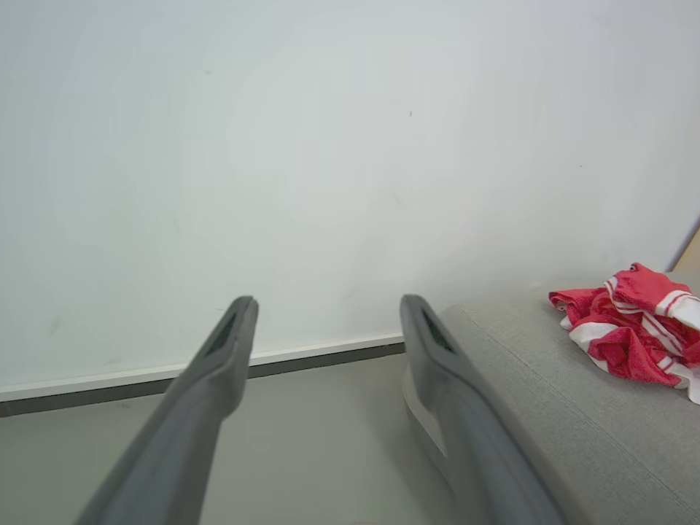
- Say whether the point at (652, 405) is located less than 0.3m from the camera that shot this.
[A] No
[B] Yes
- [A] No
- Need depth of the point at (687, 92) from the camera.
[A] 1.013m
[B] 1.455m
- [A] 1.013m
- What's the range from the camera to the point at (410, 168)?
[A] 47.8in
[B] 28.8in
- [B] 28.8in
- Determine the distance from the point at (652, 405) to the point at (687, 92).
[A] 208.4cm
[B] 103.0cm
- [B] 103.0cm
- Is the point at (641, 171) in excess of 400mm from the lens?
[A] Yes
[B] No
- [A] Yes
